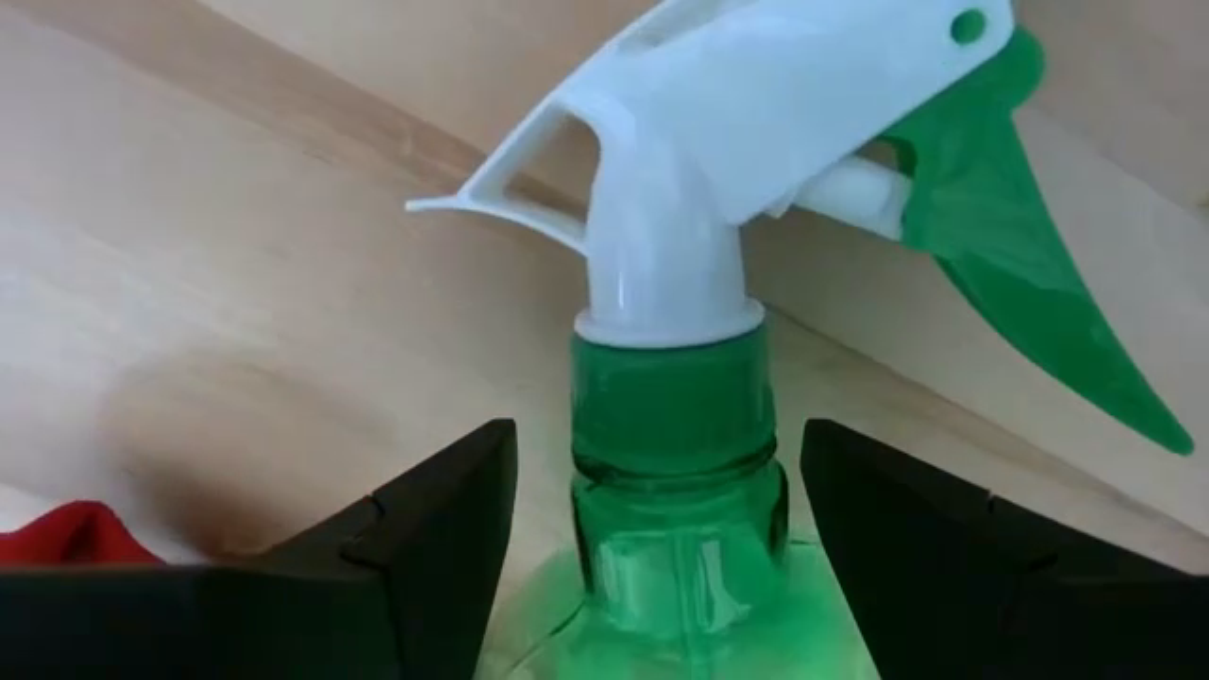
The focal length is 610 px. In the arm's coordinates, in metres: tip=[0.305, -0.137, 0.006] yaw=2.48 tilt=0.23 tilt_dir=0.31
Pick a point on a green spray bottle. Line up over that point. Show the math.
Green spray bottle: pixel (665, 454)
Spot straight below the gripper: (666, 452)
Gap right in the image ~ 0.000 m
Gap up in the image ~ 0.016 m
Image right, in the arm's axes = (cos(yaw), sin(yaw)) = (cos(2.48), sin(2.48)) = (-0.789, 0.614)
Image up, in the arm's axes = (-sin(yaw), cos(yaw)) = (-0.614, -0.789)
Move = gap right * image right + gap up * image up = 0.000 * (-0.789, 0.614) + 0.016 * (-0.614, -0.789) = (-0.010, -0.013) m
Goal = tip + move = (0.305, -0.137) + (-0.010, -0.013) = (0.295, -0.150) m
Length of the move = sqrt((-0.010)**2 + (-0.013)**2) = 0.016 m
Lined up before the move (within 0.02 m)? 0.016 < 0.02, so yes
